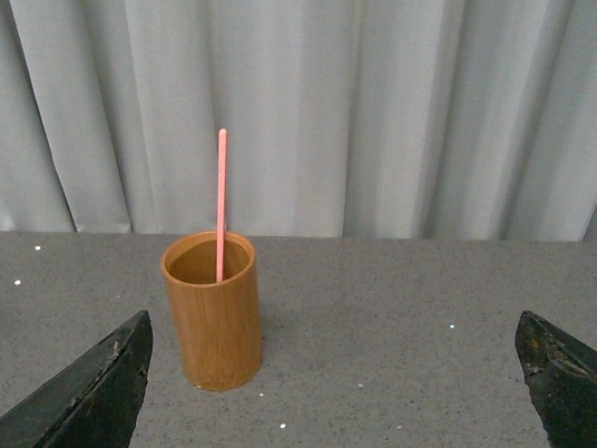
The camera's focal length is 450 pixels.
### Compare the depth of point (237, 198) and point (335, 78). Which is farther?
point (237, 198)

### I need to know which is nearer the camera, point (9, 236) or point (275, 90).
point (275, 90)

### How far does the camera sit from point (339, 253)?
62.0 cm

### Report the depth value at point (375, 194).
65.7 cm

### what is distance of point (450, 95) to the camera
59.8 cm

